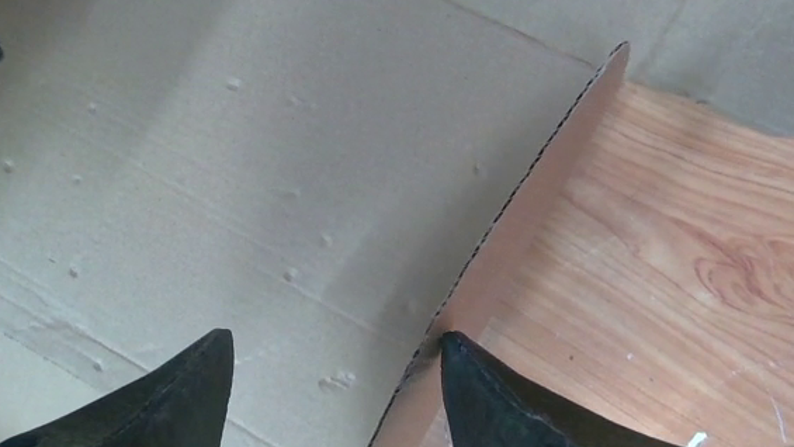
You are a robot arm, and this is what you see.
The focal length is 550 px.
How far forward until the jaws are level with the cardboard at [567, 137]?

6 centimetres

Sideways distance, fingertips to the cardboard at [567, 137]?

8 centimetres right

